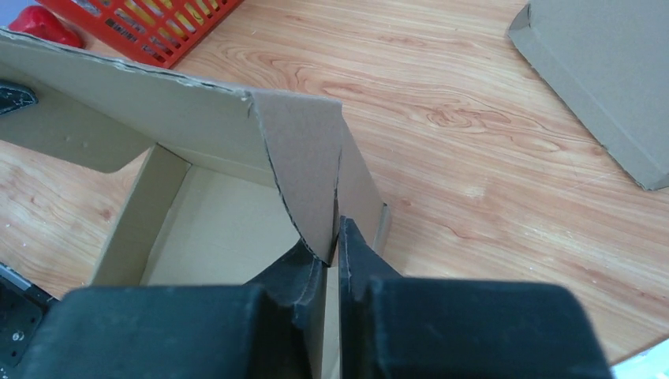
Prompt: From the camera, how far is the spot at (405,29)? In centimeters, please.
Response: 39.8

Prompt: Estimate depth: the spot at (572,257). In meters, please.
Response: 0.297

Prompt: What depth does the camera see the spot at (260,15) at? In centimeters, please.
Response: 45.5

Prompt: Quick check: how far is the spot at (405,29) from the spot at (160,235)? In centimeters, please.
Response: 37.7

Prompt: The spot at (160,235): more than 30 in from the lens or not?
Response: No

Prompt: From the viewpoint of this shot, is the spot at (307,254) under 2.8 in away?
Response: No

